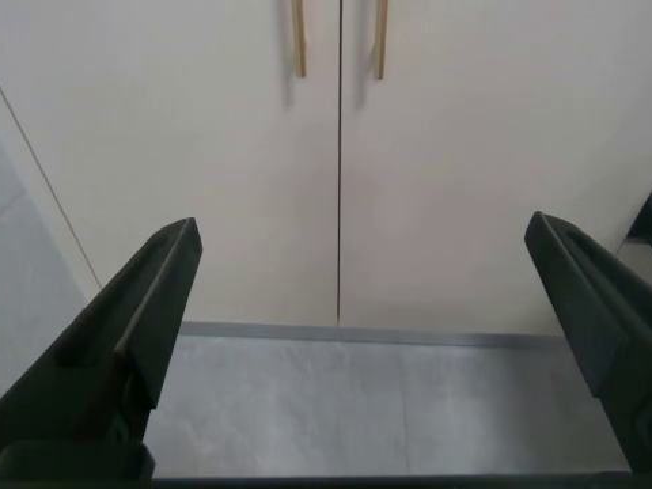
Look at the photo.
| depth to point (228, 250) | 70 cm. |
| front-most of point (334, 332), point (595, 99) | Point (595, 99). |
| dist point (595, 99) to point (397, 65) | 24 cm. |
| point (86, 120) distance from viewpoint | 56 cm. |
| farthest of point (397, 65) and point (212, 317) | Point (212, 317). |
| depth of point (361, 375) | 89 cm. |
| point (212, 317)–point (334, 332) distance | 26 cm. |
